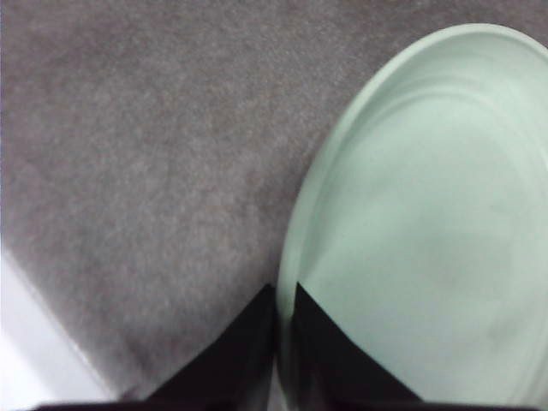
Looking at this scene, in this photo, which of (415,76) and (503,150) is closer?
(415,76)

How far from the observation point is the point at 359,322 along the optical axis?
15.3 cm

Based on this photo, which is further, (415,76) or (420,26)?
(420,26)

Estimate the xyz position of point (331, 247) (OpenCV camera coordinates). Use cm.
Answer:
(1.9, 1.6, 14.6)

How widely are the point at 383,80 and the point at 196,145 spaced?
0.260 ft

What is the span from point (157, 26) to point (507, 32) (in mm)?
141

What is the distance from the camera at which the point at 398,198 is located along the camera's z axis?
15.8 cm

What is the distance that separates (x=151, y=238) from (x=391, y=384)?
0.119m

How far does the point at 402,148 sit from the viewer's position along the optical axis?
156 millimetres

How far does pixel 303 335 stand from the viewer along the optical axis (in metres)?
0.091

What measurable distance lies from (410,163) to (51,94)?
14.6cm

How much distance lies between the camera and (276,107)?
0.557ft

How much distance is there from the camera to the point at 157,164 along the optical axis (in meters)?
0.162

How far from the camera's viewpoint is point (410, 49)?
0.143 m

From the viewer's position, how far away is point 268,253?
0.172 metres

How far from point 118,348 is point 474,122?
7.00 inches

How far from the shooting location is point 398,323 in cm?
16.2

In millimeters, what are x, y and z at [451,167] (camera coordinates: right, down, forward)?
(73, -16, 167)

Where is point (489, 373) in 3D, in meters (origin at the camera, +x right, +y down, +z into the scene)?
(0.096, 0.078, 0.179)

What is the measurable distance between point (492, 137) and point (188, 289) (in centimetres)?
14.9

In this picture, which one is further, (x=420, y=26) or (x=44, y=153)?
(x=420, y=26)
